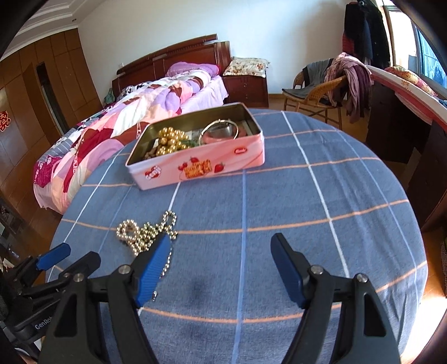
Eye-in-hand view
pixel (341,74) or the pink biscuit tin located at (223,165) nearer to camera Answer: Going with the pink biscuit tin located at (223,165).
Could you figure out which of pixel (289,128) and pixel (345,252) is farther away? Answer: I'd go with pixel (289,128).
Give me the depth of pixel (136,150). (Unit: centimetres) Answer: The camera is 25.6 centimetres from pixel (136,150).
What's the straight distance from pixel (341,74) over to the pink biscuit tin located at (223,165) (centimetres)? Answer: About 102.5 centimetres, straight-line.
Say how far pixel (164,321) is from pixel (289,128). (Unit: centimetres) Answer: Straight line: 33.3 centimetres.
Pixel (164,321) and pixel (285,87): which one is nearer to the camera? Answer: Should be pixel (164,321).
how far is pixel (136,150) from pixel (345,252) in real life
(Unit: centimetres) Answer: That's roughly 31.2 centimetres.
